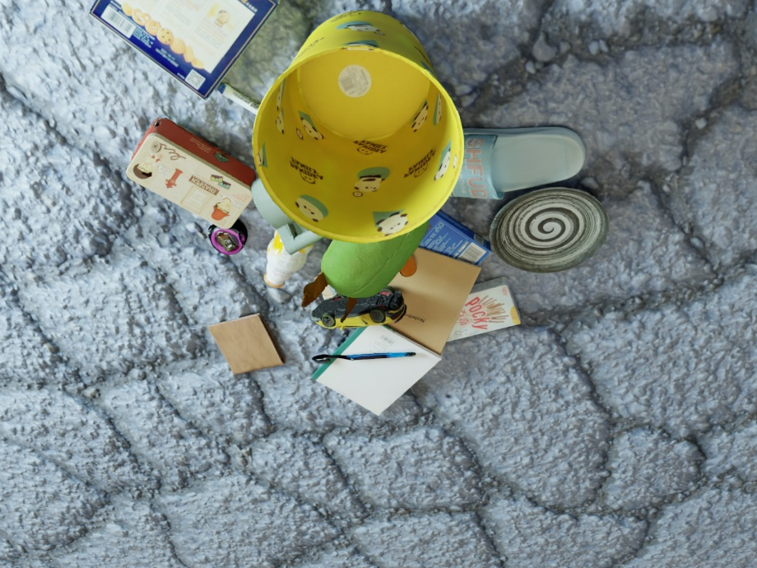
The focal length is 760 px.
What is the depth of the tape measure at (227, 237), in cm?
118.0
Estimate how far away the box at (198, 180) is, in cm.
110.4
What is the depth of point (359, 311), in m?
1.177
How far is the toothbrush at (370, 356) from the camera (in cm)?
128.7
